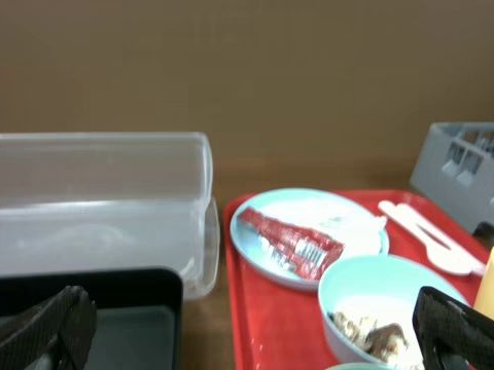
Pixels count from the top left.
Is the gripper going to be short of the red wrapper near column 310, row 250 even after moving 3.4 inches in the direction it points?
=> yes
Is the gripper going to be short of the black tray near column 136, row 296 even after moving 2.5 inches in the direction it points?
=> yes
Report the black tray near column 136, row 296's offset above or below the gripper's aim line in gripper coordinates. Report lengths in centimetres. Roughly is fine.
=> down: 15
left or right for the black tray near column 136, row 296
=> left
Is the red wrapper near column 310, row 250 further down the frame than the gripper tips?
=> no
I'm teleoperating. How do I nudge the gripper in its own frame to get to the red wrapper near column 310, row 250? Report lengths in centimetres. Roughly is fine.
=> right: 6, down: 14 and forward: 22
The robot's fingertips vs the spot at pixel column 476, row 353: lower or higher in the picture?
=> higher
